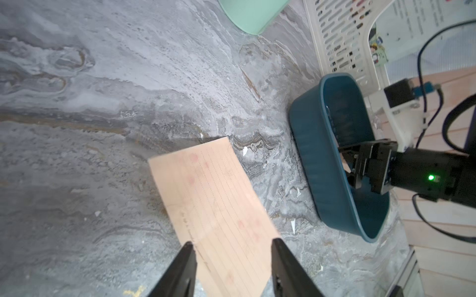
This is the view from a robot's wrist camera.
Query: The tan stationery paper seen at <217, 212> right of the gripper? Write 1 for yes and 0 for no.
Result: 0
Query: I need the approach-axis distance from the fingertips to the tan stationery paper seen at <217, 212>.
Result: 0.073 m along the approach axis.
